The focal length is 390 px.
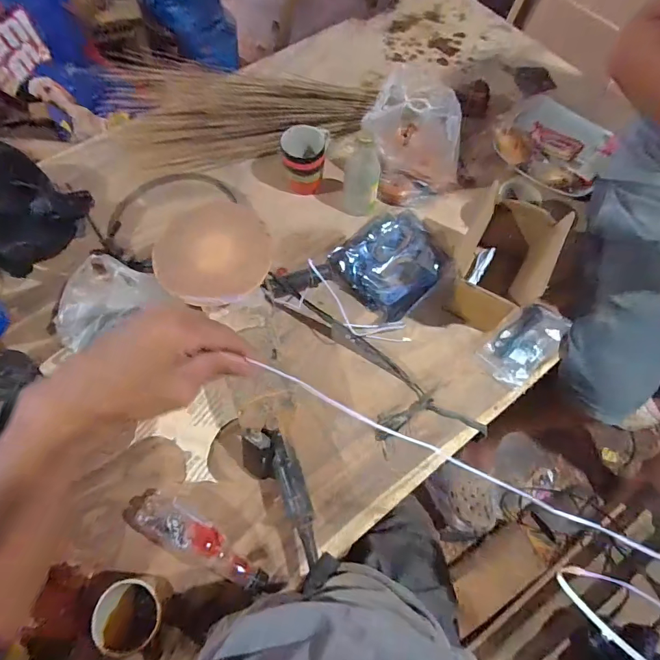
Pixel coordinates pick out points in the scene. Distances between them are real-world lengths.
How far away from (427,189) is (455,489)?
0.796 meters

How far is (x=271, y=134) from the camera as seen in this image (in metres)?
0.873

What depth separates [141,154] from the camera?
2.801 ft

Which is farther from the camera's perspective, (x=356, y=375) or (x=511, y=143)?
(x=511, y=143)

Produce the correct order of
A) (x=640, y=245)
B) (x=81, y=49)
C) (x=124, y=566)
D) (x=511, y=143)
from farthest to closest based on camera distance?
(x=81, y=49), (x=511, y=143), (x=640, y=245), (x=124, y=566)

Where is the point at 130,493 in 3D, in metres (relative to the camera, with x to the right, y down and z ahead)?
(-0.310, 0.255, 0.615)

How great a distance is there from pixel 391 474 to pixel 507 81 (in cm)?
93.3

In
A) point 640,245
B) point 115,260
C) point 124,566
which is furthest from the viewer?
point 115,260

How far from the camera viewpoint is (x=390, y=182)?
0.804m

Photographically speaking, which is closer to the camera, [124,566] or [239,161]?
[124,566]

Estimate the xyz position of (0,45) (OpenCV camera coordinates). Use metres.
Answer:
(-1.106, -0.956, 1.327)

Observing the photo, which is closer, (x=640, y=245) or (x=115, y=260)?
(x=640, y=245)

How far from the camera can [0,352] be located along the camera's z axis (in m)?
0.622

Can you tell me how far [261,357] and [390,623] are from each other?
0.354 meters

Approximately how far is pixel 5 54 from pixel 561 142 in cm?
175.4

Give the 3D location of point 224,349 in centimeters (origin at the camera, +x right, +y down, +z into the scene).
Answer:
(-8.2, 1.5, 30.7)

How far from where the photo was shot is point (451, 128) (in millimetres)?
752

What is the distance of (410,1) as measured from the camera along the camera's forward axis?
1.052m

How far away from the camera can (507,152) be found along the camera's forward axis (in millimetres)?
848

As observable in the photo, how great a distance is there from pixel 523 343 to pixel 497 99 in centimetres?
61.6

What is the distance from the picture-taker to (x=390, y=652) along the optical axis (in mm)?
361

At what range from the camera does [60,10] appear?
1.387 metres

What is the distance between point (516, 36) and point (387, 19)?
1.133 ft
